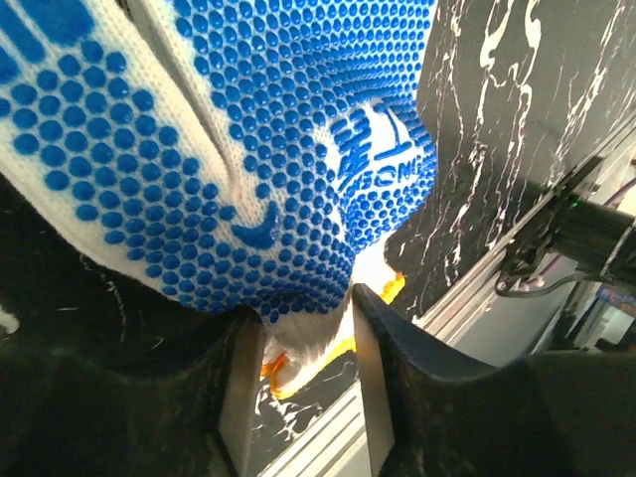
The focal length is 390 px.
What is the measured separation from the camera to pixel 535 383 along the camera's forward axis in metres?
0.03

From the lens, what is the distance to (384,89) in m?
0.12

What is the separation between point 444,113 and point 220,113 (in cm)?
13.3

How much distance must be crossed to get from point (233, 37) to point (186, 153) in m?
0.03

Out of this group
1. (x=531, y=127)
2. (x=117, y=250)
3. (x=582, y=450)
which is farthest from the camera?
(x=531, y=127)

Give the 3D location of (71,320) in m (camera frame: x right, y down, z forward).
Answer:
(-0.065, 0.021, 0.104)

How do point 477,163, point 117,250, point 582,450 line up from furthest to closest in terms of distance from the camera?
point 477,163 → point 117,250 → point 582,450

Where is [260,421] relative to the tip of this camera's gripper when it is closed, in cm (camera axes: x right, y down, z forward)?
(-2.4, 7.3, 4.8)

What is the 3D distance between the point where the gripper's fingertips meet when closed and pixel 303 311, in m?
0.03

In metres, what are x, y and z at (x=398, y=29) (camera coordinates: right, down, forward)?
(0.027, -0.066, 0.119)

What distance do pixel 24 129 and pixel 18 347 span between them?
0.06 metres

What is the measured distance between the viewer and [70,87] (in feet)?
0.22

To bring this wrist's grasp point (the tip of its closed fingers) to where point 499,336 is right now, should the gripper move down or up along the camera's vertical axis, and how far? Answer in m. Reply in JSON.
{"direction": "down", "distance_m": 0.107}

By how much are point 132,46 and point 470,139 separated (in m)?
0.19

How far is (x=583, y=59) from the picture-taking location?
10.97 inches

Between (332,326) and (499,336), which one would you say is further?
(499,336)

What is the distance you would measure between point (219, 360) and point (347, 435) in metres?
0.25

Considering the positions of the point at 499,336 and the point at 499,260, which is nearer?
the point at 499,260

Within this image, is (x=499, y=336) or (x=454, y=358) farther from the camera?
(x=499, y=336)

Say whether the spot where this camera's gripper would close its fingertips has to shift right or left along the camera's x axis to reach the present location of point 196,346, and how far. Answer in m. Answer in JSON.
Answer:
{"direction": "left", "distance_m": 0.024}

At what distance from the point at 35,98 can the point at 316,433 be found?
246mm

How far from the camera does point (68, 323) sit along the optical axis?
0.10m

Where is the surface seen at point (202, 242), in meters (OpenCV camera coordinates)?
(-0.026, 0.000, 0.094)

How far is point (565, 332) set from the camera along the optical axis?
0.93 metres

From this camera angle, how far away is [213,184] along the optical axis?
8.9 centimetres

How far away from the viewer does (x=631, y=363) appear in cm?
3.3

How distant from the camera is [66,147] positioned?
0.07 m
